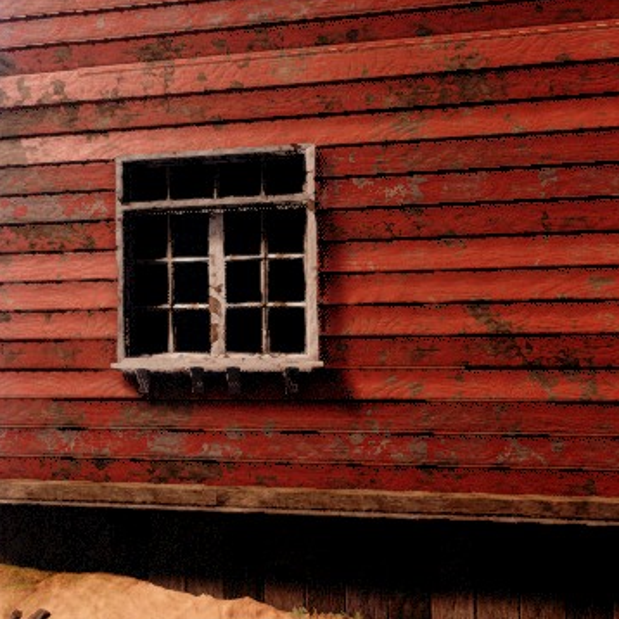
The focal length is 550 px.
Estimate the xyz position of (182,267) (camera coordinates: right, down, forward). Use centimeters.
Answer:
(-213, -70, 906)

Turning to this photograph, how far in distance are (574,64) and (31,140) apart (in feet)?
12.3

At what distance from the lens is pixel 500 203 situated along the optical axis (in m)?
3.66

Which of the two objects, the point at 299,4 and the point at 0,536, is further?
the point at 0,536

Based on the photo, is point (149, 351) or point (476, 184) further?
point (149, 351)

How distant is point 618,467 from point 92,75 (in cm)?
440

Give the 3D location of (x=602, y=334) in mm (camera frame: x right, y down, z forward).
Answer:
(1826, 160, 3597)

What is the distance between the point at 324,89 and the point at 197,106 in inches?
34.8

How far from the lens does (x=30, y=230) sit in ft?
13.0

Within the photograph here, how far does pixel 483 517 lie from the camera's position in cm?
355

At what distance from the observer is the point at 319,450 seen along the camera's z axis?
3.74 m

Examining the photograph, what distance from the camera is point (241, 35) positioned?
383 centimetres

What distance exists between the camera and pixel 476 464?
364 centimetres

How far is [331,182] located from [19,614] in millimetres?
3593

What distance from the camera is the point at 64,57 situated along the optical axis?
3947 mm

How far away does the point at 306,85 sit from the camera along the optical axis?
3.78 metres

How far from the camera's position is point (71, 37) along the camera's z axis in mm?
3925

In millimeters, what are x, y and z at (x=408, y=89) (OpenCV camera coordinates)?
(644, -1453, 3721)

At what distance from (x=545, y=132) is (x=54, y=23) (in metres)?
3.51

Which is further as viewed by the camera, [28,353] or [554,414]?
[28,353]

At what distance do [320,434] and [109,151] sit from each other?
8.18ft
